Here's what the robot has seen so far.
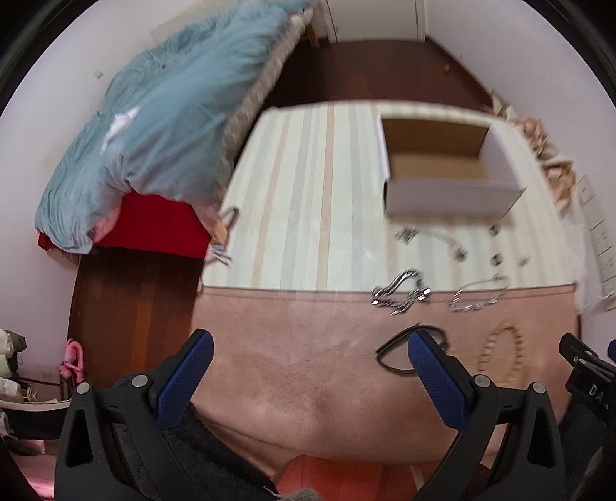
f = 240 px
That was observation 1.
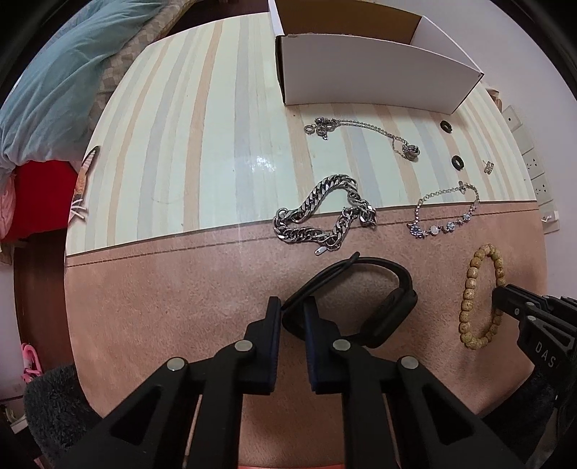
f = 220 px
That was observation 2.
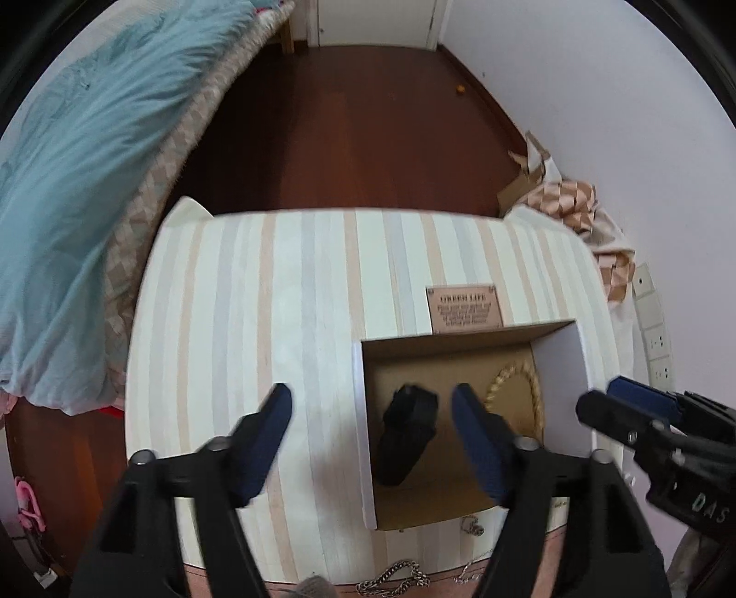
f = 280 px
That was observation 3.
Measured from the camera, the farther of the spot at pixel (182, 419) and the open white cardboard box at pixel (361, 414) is the spot at pixel (182, 419).
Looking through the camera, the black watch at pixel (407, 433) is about 0.169 metres away.
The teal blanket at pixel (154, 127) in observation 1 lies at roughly 0.304 metres from the camera.
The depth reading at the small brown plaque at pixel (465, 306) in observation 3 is 0.258 metres.
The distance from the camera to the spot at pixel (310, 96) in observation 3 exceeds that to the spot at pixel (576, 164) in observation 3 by 0.360 metres.
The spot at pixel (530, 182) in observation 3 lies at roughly 0.656 metres from the camera.
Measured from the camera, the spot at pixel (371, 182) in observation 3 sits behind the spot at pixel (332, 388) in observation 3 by 0.650 metres.
